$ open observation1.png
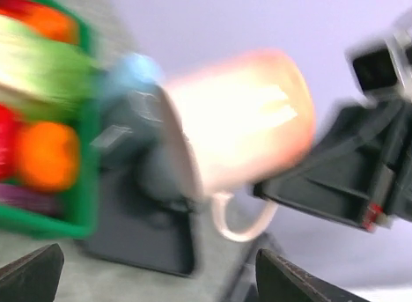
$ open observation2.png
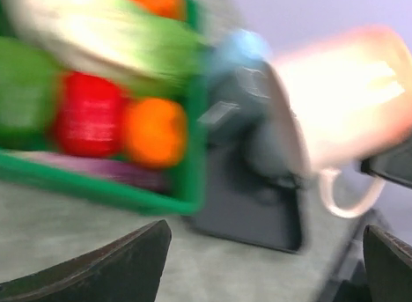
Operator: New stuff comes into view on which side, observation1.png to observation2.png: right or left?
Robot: Left.
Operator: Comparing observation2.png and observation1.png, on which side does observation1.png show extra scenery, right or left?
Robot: Right.
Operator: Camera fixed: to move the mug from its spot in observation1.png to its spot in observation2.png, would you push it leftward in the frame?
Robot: No.
